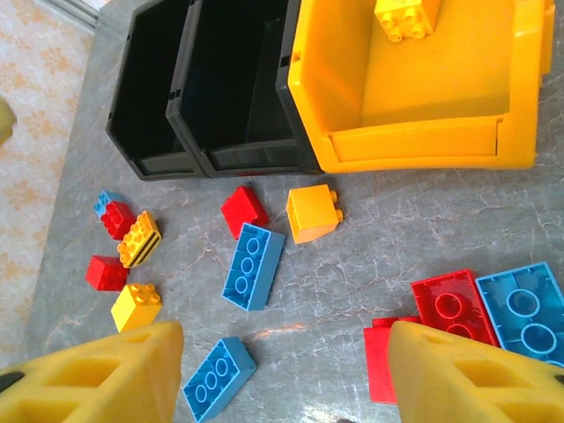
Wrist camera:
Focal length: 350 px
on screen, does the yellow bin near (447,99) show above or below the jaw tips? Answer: Above.
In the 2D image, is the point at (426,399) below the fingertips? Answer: Yes.
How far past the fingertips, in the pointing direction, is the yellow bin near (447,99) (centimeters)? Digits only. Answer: 16.2
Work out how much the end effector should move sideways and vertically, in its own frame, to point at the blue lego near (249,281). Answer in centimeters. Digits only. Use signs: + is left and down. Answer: +2.8, +9.7
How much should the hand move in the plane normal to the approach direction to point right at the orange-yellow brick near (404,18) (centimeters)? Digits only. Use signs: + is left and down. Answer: -7.8, -8.7
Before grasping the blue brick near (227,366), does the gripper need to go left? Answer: Yes.
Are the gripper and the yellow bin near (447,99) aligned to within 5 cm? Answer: No.
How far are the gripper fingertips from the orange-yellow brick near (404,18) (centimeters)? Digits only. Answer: 22.2
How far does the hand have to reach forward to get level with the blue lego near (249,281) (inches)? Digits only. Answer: 5.9
